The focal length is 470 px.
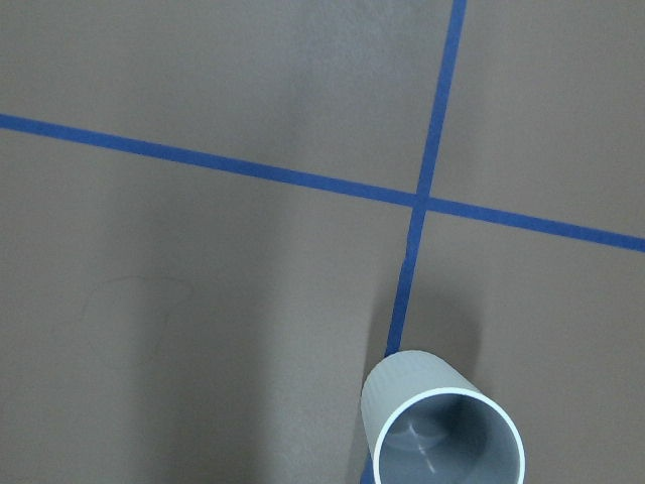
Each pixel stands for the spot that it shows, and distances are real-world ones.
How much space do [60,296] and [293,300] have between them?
6.60 inches

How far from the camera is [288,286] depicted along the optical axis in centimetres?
34.0

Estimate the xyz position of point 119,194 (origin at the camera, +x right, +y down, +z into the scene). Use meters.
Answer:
(-0.147, -0.033, 0.335)

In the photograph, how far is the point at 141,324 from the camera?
0.338 metres

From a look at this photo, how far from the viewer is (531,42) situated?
339 mm

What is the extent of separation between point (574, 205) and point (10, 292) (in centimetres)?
41.5

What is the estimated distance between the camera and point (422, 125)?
13.35 inches

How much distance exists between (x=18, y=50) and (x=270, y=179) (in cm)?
20.1

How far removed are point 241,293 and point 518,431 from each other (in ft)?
0.752

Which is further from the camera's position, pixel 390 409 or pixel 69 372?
pixel 69 372

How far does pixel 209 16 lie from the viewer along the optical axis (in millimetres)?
333

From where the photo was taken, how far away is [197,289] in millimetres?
338

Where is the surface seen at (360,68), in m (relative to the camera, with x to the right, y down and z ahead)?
(0.026, -0.125, 0.337)

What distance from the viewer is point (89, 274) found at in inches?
13.22

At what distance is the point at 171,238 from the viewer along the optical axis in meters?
0.337

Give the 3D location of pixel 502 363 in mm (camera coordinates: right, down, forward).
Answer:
(132, 91, 344)

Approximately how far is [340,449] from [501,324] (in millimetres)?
150

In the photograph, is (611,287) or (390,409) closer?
(390,409)

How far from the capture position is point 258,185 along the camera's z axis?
13.28 inches

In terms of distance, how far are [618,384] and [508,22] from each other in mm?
280
